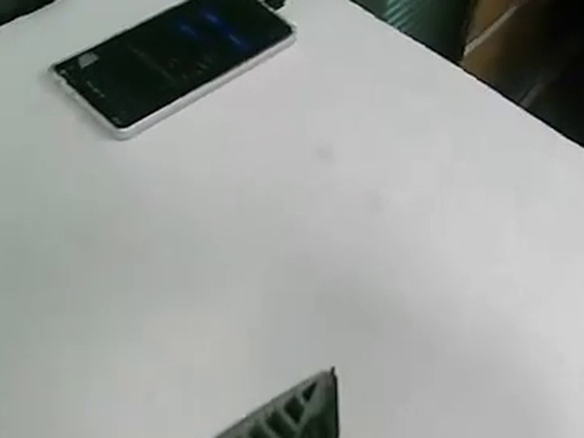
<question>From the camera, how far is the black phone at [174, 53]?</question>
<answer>It's roughly 46.1 centimetres from the lens.</answer>
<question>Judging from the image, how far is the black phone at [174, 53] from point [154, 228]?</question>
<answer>The distance is about 11.8 centimetres.</answer>
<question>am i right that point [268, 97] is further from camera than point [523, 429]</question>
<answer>Yes.</answer>
